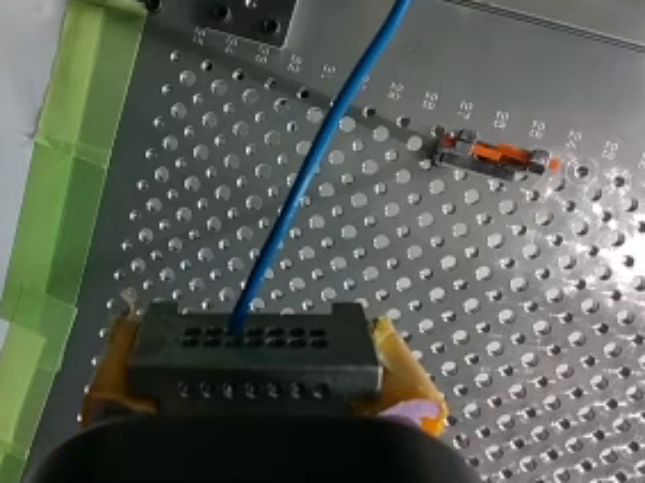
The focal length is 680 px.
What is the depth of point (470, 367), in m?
0.405
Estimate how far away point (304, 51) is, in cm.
39.8
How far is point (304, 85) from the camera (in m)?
0.400
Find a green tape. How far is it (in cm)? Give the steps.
Pixel: (101, 30)
Edges: (15, 242), (86, 259)
Apparent size = √((86 - 15)² + (259 - 242)²) = 73 px
Real size ≈ 4.9 cm
Distance from the camera = focal length · real size / apparent size = 680 · 4.9 / 73 = 45.6 cm
